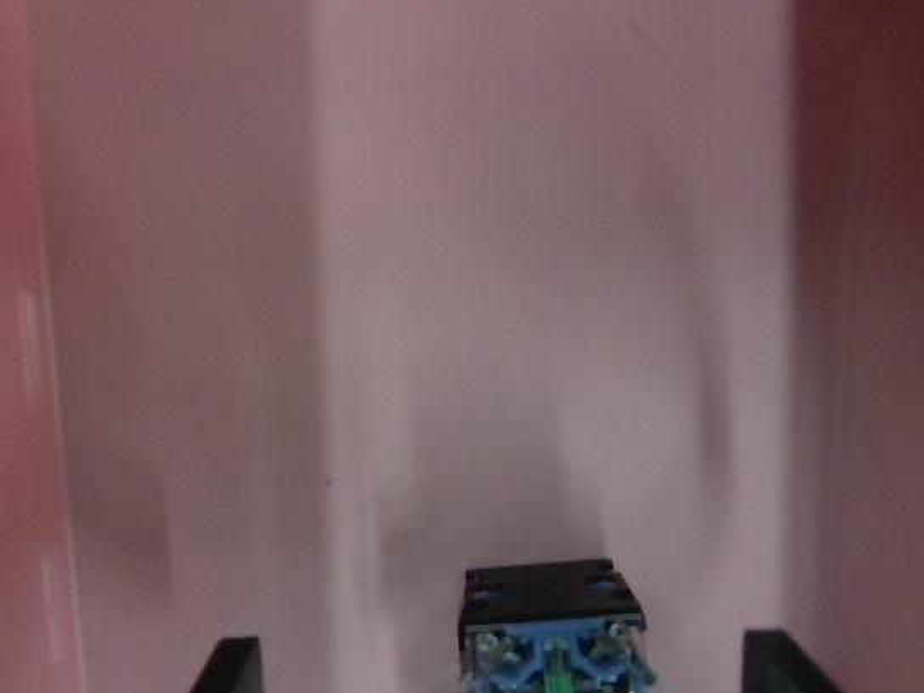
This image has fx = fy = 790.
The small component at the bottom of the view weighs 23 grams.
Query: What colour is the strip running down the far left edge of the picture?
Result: It is a pinkish red.
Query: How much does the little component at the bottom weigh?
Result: 23 grams
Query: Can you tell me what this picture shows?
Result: A small black and blue component with a green part sits on a pale pinkish surface between two dark gripper tips, with reddish areas along the left and right sides.
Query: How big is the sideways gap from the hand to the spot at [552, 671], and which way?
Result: 9 mm right
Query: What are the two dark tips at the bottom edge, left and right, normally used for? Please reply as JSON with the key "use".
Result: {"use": "gripping and holding objects"}
